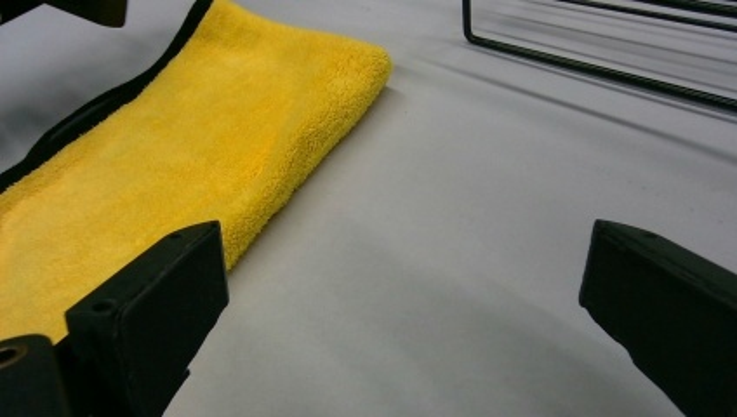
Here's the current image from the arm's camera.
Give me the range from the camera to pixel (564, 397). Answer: 11 cm
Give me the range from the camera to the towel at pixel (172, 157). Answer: 19 cm
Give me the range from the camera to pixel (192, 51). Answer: 24 cm
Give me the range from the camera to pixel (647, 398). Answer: 10 cm
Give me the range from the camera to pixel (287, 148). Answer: 17 cm
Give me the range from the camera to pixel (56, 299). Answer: 16 cm
